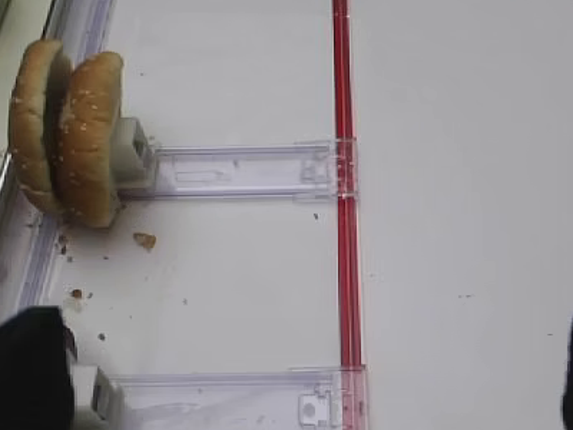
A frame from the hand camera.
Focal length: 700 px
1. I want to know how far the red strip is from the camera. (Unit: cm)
In this image, the depth of the red strip is roughly 36.8 centimetres.
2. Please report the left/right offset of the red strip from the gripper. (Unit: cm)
In the left-right direction, the red strip is displaced from the claw by 1.7 centimetres right.
